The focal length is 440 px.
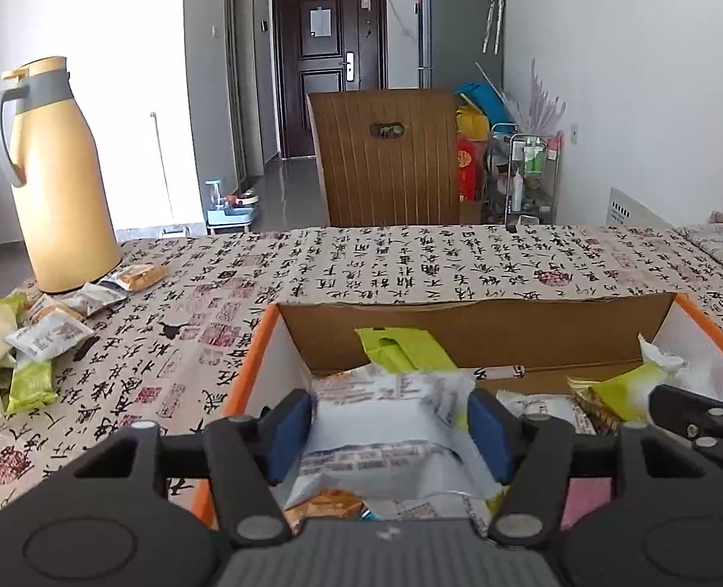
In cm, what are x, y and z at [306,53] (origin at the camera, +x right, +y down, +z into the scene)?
(-60.4, -250.0, 413.0)

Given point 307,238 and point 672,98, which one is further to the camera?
point 672,98

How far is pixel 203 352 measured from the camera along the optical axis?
0.384 meters

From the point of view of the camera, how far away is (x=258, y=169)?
3.784 metres

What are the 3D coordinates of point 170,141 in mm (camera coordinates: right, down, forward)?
(-1196, -932, 2460)

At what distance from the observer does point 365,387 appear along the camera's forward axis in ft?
0.468

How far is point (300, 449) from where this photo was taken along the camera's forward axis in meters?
0.121

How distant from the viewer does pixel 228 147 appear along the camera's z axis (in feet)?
10.277

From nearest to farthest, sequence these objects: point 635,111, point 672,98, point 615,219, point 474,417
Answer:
point 474,417, point 672,98, point 635,111, point 615,219

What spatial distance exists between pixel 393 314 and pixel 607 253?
0.379 m

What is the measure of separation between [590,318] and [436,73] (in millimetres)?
2804

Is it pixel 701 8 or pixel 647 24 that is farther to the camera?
pixel 647 24

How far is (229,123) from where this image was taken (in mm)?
3152

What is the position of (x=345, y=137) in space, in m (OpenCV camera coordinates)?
(-0.043, -0.390, 1.064)

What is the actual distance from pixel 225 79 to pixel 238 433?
3471mm

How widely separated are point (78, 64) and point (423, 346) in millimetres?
3054

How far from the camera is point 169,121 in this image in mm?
2396

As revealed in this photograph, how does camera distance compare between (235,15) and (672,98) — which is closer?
(672,98)

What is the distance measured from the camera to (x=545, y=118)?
1968 mm

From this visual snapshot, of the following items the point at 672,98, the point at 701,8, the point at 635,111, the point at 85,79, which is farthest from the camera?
the point at 85,79

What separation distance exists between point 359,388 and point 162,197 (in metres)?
2.879

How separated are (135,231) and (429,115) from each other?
2.303m

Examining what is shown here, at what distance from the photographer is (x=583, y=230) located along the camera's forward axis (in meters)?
0.602
